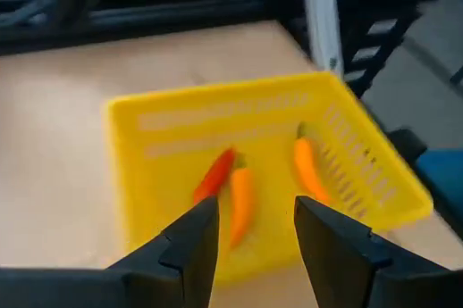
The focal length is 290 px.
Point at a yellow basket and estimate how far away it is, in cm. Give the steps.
Position in the image: (167, 125)
Edges: (257, 80), (285, 265)
Apparent span = √((285 - 257)² + (265 - 80)²) = 187 px
Actual span ≈ 11.6 cm
Distance = focal length × actual span / apparent span = 290 × 11.6 / 187 = 18.0 cm
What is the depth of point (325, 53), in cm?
28.6
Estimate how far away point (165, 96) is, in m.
0.17
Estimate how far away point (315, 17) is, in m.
0.28
